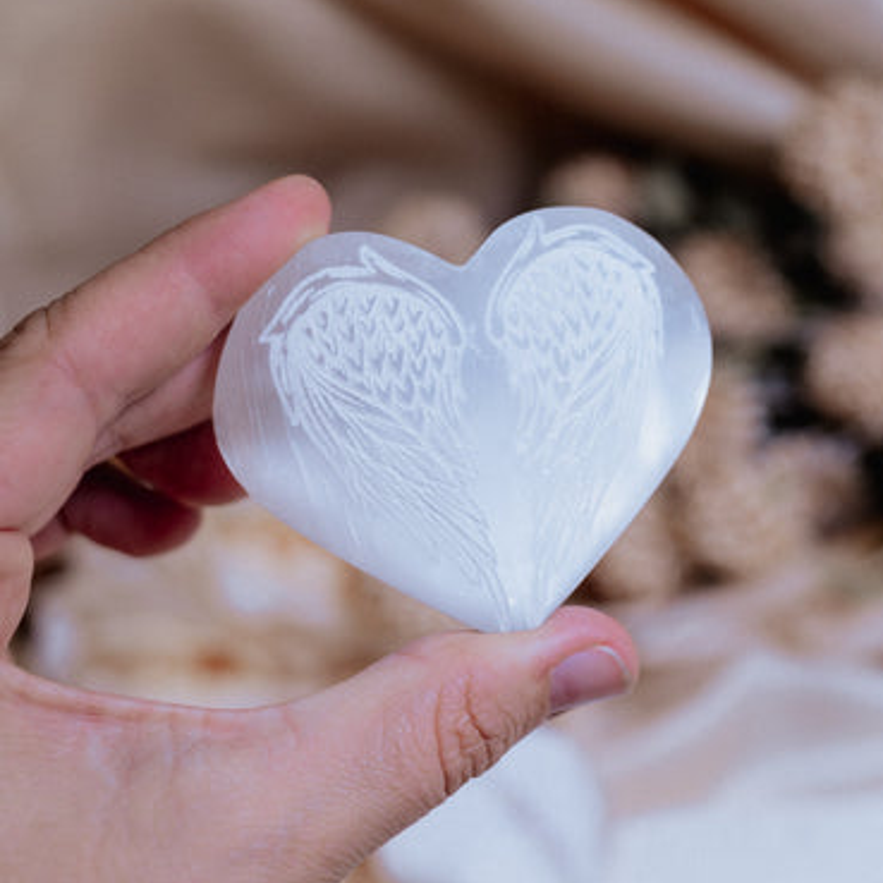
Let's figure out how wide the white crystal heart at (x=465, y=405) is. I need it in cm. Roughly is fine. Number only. 8
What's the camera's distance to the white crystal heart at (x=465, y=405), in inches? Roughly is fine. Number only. 13
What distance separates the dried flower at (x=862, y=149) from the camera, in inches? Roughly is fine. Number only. 17
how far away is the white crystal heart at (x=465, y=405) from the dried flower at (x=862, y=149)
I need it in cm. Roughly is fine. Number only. 13
